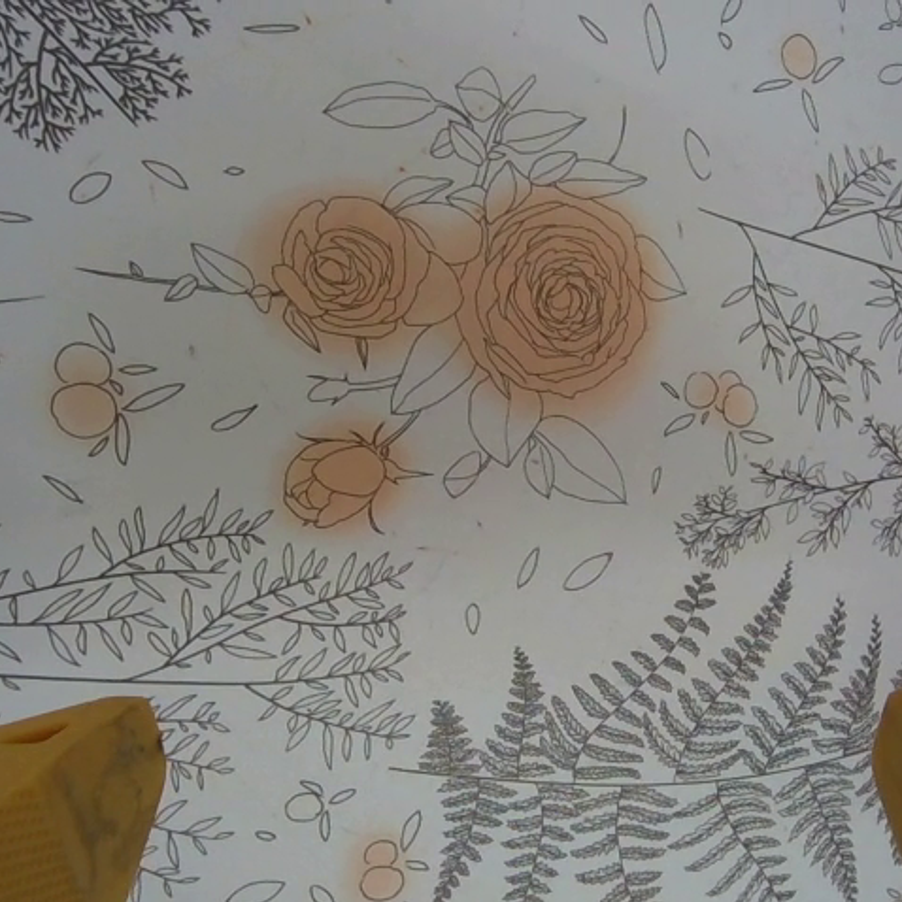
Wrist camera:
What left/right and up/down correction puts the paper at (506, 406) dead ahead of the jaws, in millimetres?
2 mm left; 16 mm up

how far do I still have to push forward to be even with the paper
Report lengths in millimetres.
~70 mm

